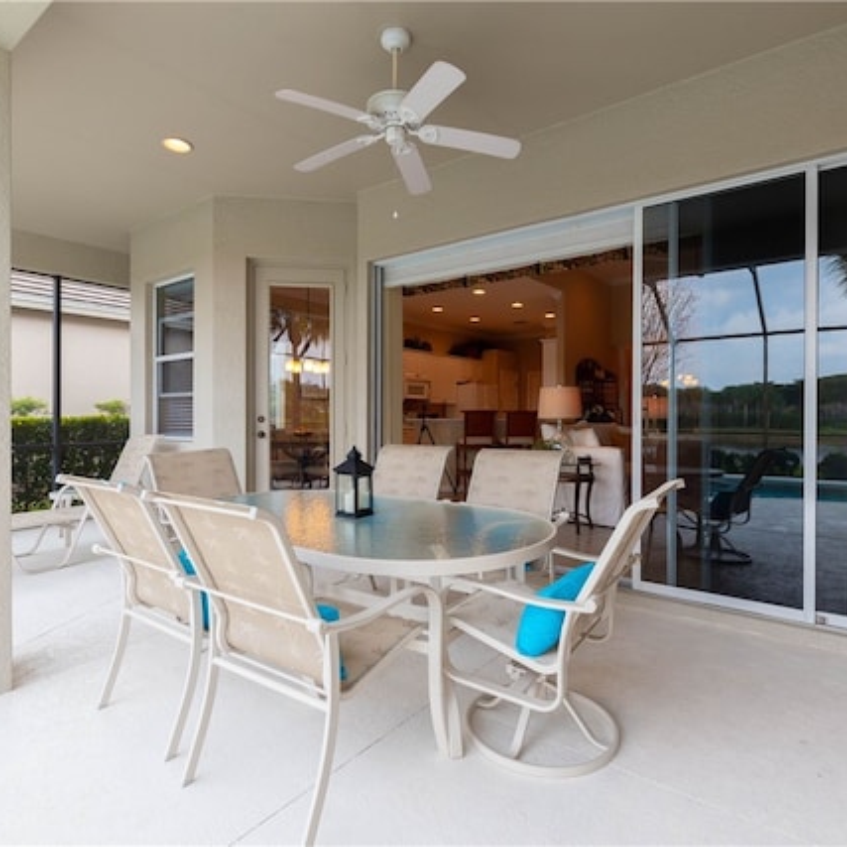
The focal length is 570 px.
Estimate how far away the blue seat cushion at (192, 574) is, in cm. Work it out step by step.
Edge pixels: (180, 547), (209, 631)
Real size ≈ 30.9 cm
Apparent size = √((209 - 180)² + (631 - 547)²) = 89 px
Distance from the camera = focal length · real size / apparent size = 570 · 30.9 / 89 = 197.9 cm
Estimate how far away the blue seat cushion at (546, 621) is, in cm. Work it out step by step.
Edge pixels: (574, 567), (532, 657)
Real size ≈ 28.6 cm
Apparent size = √((574 - 532)² + (657 - 567)²) = 99 px
Distance from the camera = focal length · real size / apparent size = 570 · 28.6 / 99 = 164.7 cm
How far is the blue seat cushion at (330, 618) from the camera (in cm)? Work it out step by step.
Edge pixels: (319, 601), (346, 682)
Real size ≈ 27.7 cm
Apparent size = √((346 - 319)² + (682 - 601)²) = 85 px
Distance from the camera = focal length · real size / apparent size = 570 · 27.7 / 85 = 185.8 cm
